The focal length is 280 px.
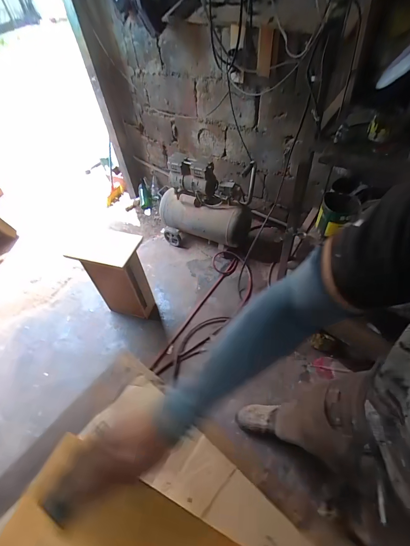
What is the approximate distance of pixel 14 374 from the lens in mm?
1484

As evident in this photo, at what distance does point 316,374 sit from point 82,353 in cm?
126.2

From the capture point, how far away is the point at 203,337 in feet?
5.052

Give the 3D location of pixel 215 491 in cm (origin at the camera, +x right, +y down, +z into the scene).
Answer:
(2.8, 60.2, 76.4)

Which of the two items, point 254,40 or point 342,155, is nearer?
point 342,155

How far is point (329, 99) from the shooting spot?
1067mm

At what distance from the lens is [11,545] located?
0.342 meters

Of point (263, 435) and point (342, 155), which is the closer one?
point (342, 155)

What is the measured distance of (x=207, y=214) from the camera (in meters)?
1.751

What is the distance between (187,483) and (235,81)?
1.699 m

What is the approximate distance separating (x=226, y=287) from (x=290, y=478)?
3.196 feet

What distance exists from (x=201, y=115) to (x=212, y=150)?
9.03 inches

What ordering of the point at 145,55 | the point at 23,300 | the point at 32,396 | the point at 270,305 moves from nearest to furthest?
1. the point at 270,305
2. the point at 32,396
3. the point at 145,55
4. the point at 23,300

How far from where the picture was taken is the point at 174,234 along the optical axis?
6.381 ft

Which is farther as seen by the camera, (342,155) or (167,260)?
(167,260)

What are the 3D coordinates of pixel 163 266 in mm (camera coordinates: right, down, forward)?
(-278, -42, 1858)

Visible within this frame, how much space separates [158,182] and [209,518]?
226.8cm

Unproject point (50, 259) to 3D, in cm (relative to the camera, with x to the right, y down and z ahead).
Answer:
(-125.2, -10.8, 225.0)

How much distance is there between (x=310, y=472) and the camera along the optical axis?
1099 mm

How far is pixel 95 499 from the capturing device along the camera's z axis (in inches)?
14.35

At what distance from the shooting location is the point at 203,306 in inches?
66.04

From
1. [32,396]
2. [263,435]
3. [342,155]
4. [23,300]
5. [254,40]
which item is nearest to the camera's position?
[342,155]

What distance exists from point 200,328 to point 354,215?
95.4cm
